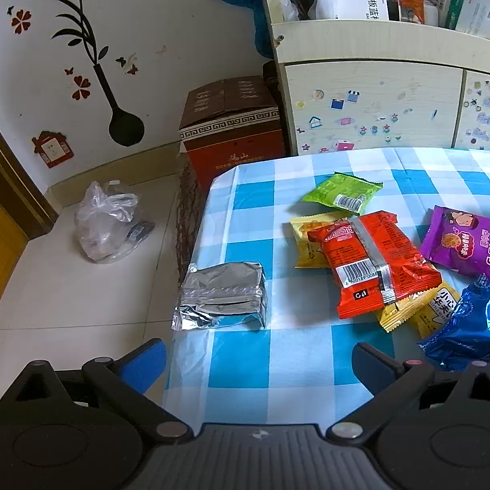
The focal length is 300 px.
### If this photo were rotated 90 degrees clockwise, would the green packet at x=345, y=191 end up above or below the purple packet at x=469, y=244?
Above

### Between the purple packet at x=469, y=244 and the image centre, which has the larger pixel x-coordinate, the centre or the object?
The object

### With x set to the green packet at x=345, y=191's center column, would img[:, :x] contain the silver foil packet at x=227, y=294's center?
Yes

